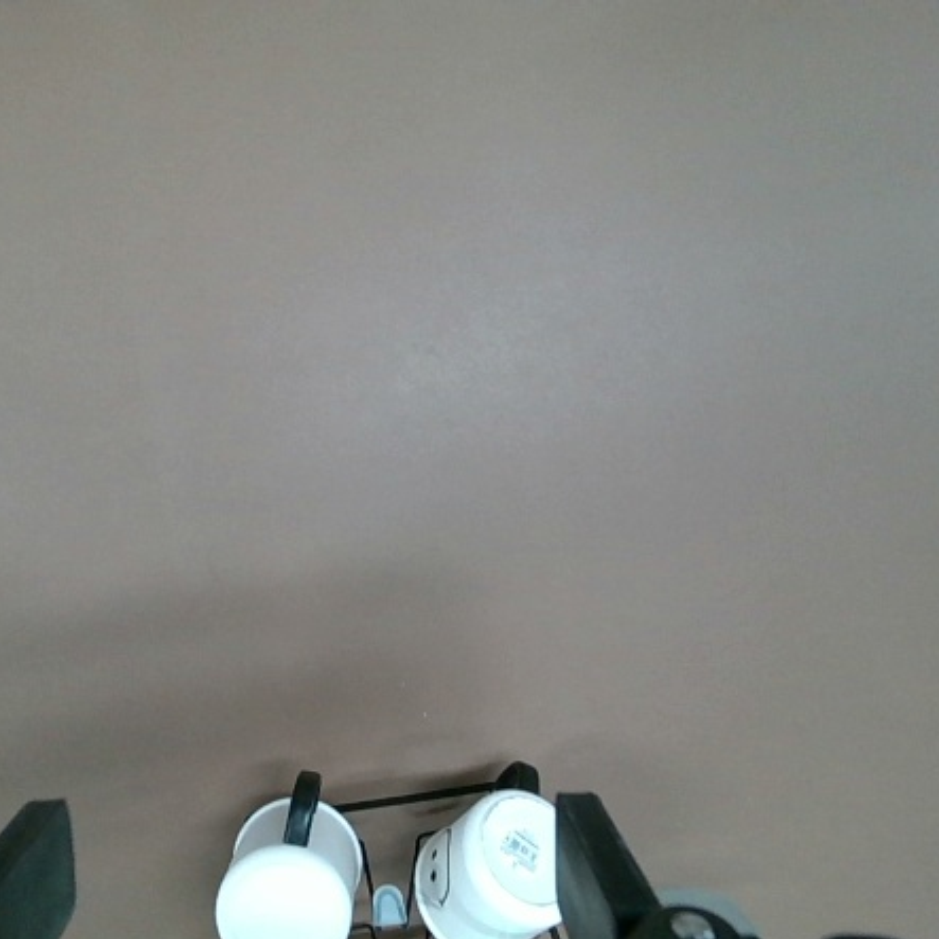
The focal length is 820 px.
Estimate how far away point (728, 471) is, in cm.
64.4
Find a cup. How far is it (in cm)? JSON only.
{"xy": [287, 891], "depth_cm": 51.2}
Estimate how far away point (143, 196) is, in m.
0.63
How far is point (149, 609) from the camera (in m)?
0.65
